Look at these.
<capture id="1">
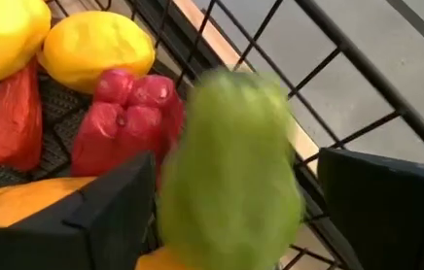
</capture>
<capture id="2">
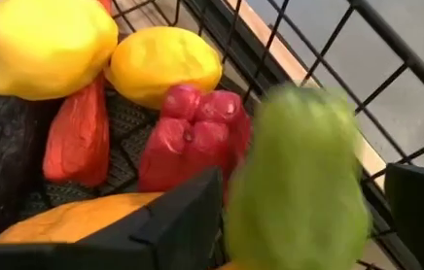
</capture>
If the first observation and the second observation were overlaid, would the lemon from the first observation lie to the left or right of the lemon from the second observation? left
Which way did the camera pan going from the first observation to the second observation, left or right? left
